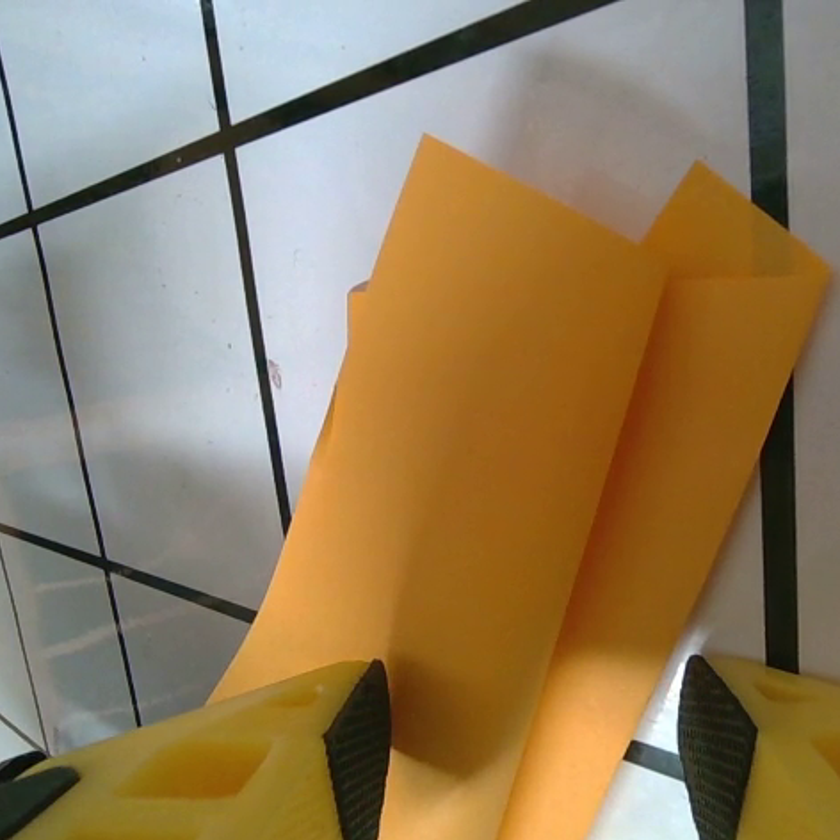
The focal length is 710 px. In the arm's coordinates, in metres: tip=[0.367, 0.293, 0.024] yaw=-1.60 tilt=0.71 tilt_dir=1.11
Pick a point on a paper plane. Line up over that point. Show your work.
Paper plane: pixel (524, 500)
Where the gripper would land: (546, 688)
Offset right in the picture ≈ -0.002 m
Offset up in the picture ≈ 0.027 m
Picture right, in the arm's axes = (cos(yaw), sin(yaw)) = (cos(-1.60), sin(-1.60)) = (-0.029, -1.000)
Picture up, in the arm's axes = (-sin(yaw), cos(yaw)) = (1.000, -0.029)
Move = offset right · picture right + offset up · picture up = -0.002 · (-0.029, -1.000) + 0.027 · (1.000, -0.029) = (0.027, 0.001) m
Goal = tip + move = (0.367, 0.293) + (0.027, 0.001) = (0.394, 0.294) m
Length of the move = √(0.027² + 0.001²) = 0.027 m
Lined up before the move (within 0.02 m)? 0.027 ≥ 0.02, so no
